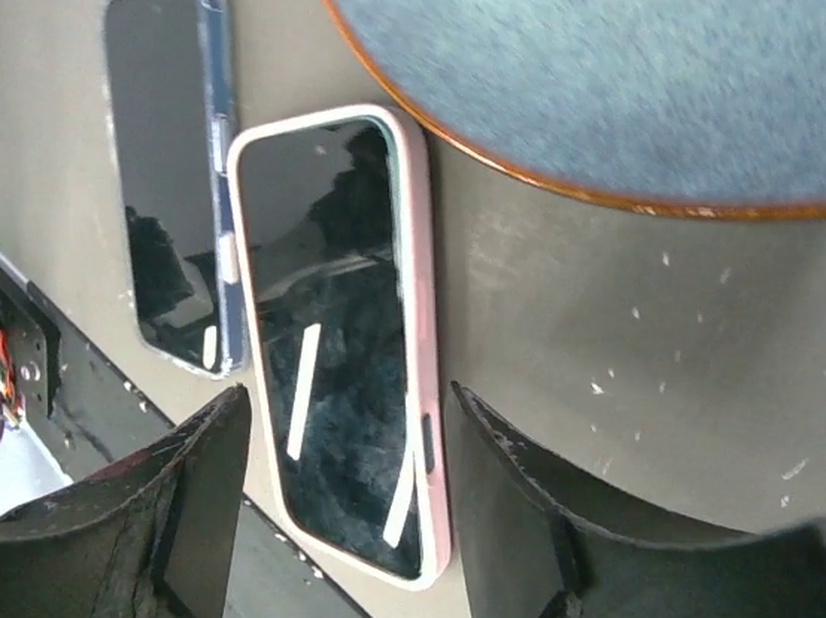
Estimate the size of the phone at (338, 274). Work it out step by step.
Real span: about 15.1 cm
Endpoints: (322, 113), (368, 572)
Apparent span = sqrt((368 - 322)^2 + (572 - 113)^2) = 461 px
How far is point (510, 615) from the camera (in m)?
0.088
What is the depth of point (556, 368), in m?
0.151
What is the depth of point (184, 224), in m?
0.230
